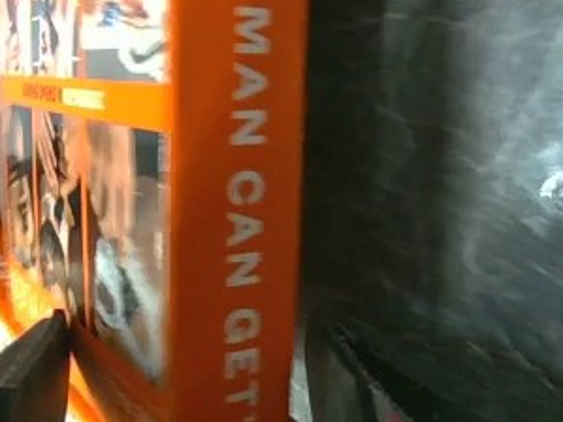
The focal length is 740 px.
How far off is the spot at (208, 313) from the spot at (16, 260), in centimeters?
Somewhere around 9.0 cm.
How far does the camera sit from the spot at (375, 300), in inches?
It's 5.6 in away.
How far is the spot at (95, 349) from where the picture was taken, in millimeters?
Its depth is about 136 mm.
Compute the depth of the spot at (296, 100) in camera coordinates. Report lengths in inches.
Close to 4.5 in.
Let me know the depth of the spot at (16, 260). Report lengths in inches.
7.2 in.
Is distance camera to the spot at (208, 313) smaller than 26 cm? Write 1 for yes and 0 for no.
1
